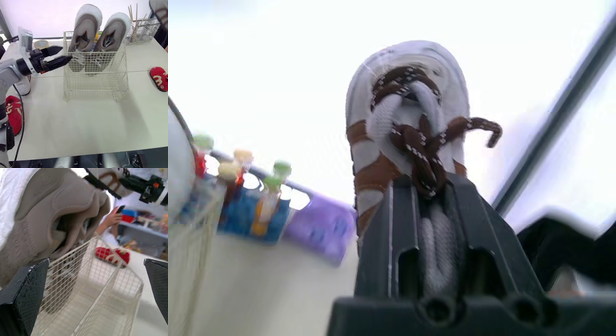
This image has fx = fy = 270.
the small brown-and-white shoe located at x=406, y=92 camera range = 0.096 m
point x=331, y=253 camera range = 0.504 m
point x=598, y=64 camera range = 0.701 m
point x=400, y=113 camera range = 0.093 m
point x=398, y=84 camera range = 0.098 m
